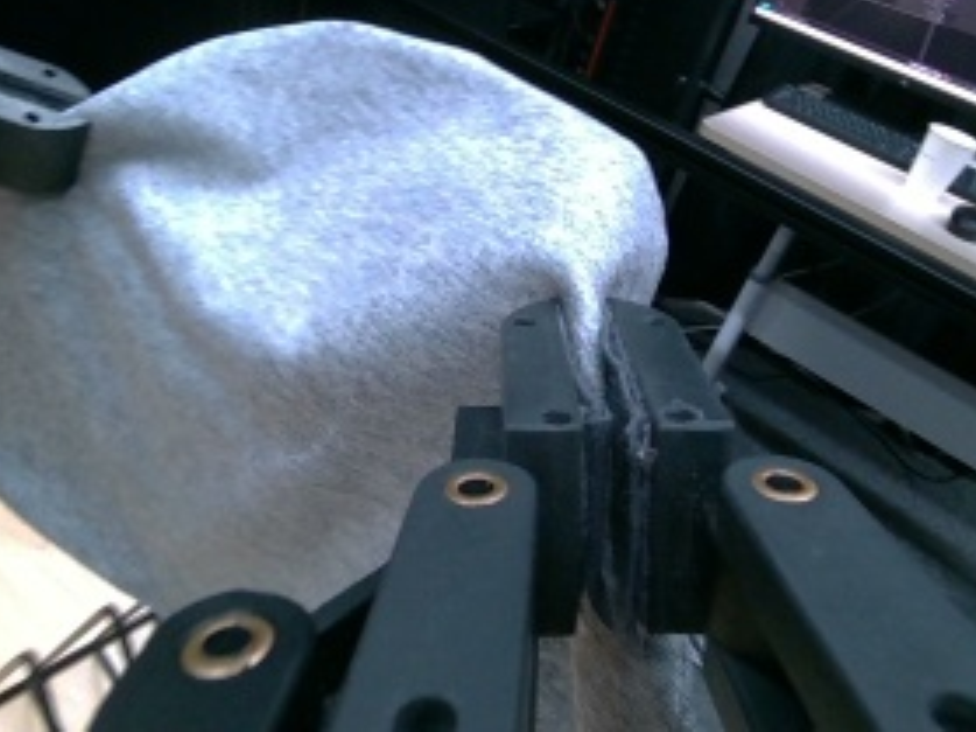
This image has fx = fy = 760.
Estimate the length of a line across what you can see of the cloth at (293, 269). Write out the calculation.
Real span ~ 17.1 cm
Edge pixels: (25, 516), (507, 74)
Span in the image = sqrt((507 - 25)**2 + (516 - 74)**2) = 654 px
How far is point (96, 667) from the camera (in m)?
0.38
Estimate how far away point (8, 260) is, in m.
0.19
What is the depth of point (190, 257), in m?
0.18
